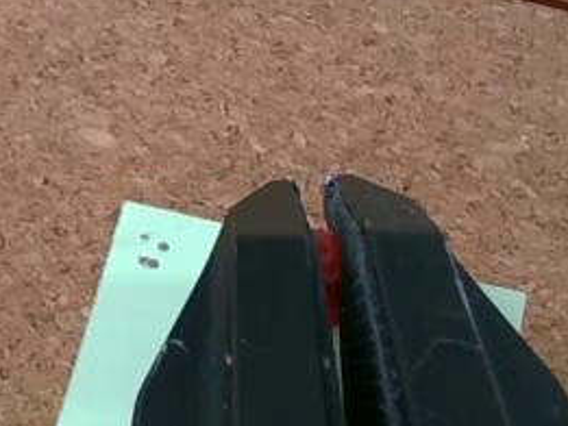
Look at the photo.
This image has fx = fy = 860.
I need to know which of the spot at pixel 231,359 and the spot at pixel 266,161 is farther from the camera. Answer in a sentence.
The spot at pixel 266,161 is more distant.
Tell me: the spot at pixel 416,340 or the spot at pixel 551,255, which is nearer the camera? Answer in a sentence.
That's the spot at pixel 416,340.
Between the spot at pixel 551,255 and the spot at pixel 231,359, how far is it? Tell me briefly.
Roughly 8.4 cm.
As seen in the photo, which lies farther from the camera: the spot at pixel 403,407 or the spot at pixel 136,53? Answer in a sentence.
It's the spot at pixel 136,53.
